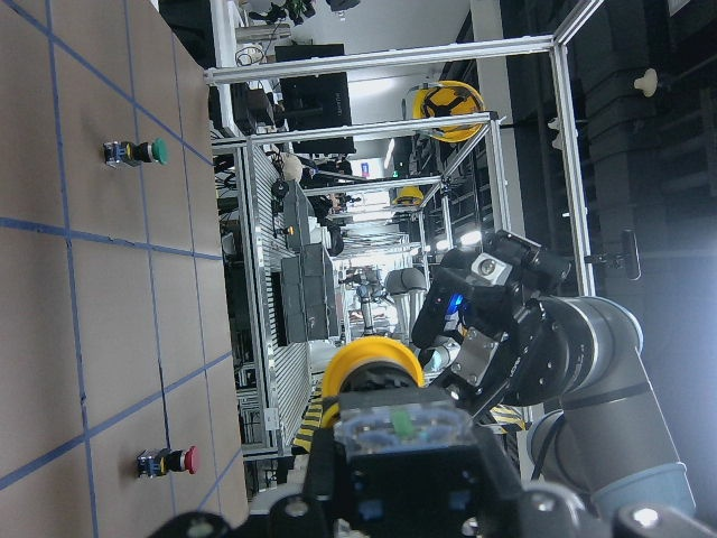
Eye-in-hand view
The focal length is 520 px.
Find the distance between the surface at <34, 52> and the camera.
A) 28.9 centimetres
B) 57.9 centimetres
B)
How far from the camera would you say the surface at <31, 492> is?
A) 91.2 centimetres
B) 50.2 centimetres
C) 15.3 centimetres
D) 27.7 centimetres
B)
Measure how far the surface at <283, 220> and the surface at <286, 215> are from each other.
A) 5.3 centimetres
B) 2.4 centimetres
B)
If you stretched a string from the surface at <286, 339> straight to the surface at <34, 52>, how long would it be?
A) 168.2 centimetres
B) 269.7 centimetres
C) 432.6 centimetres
A)
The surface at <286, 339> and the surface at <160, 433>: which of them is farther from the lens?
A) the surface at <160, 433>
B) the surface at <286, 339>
B)
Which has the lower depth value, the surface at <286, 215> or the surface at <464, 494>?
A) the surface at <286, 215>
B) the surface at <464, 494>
B)
